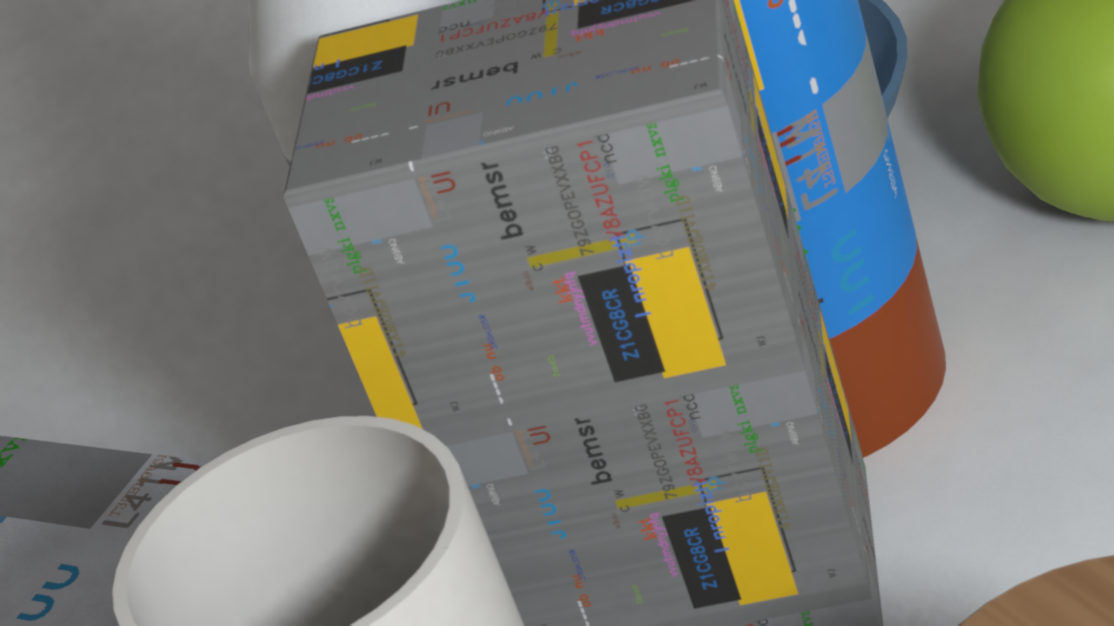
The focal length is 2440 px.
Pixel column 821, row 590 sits 56.3 centimeters from the camera.
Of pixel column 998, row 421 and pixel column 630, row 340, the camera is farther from pixel column 998, row 421.
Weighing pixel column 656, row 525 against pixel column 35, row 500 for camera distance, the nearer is pixel column 656, row 525.
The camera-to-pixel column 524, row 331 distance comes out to 52.2 centimeters.
